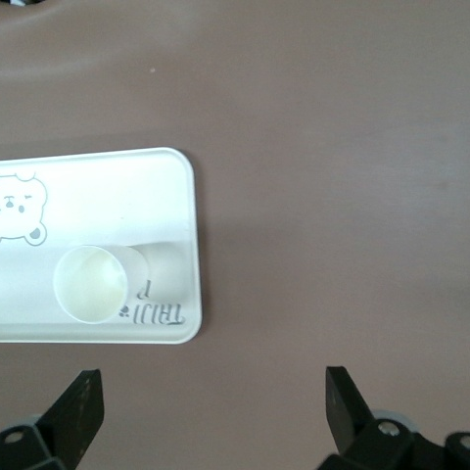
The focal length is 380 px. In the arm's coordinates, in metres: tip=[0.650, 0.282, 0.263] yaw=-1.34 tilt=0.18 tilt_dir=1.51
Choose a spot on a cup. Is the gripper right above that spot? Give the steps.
Cup: at (96, 278)
Where the gripper would land: (268, 275)
Gap right in the picture ~ -0.193 m
Gap up in the picture ~ -0.003 m
Picture right, in the arm's axes = (cos(yaw), sin(yaw)) = (cos(-1.34), sin(-1.34)) = (0.229, -0.973)
Picture up, in the arm's axes = (-sin(yaw), cos(yaw)) = (0.973, 0.229)
Move = gap right * picture right + gap up * picture up = -0.193 * (0.229, -0.973) + (-0.003) * (0.973, 0.229) = (-0.047, 0.187) m
Target = tip + move = (0.650, 0.282) + (-0.047, 0.187) = (0.603, 0.469) m
Distance to move = sqrt((-0.047)**2 + 0.187**2) = 0.193 m
Lined up (within 0.02 m)? 0.193 >= 0.02, so no
